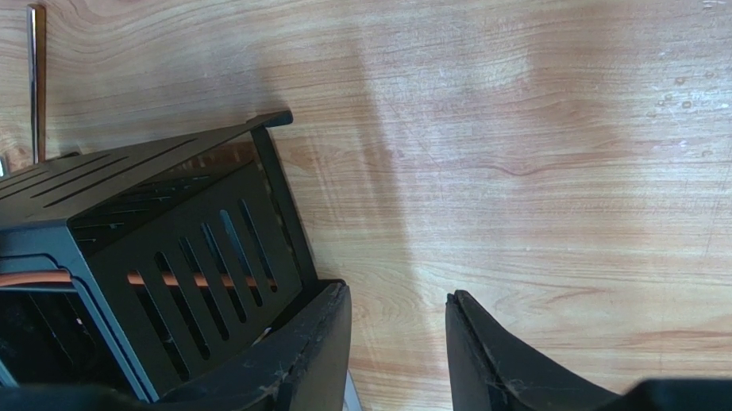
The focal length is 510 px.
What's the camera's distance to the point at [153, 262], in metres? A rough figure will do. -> The depth is 0.20m.
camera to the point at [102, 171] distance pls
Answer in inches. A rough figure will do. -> About 9in.
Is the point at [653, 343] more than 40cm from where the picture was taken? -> Nope.
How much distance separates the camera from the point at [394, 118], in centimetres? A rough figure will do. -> 24cm.
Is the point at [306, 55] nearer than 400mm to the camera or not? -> Yep.
